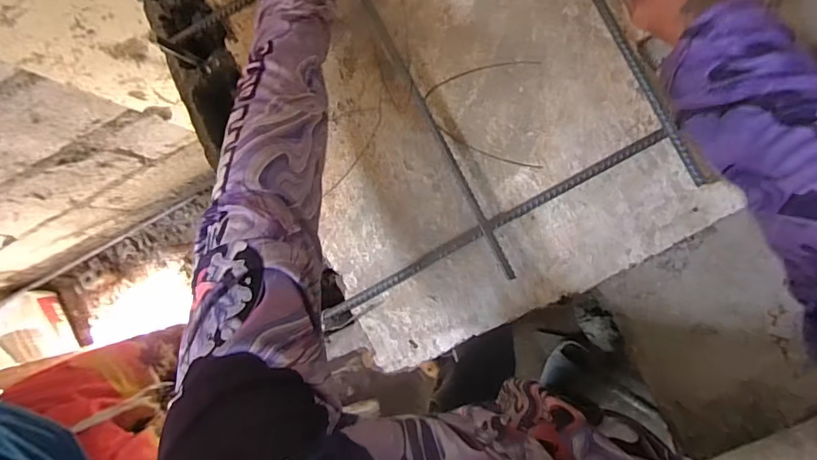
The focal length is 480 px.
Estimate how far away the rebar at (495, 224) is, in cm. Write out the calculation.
Opposite edges: (323, 316), (664, 131)
Physical span ≈ 42.0 cm
Span in the image = √((664 − 323)² + (316 − 131)²) = 388 px
Distance from the camera = focal length × physical span / span in the image = 480 × 42.0 / 388 = 52.0 cm
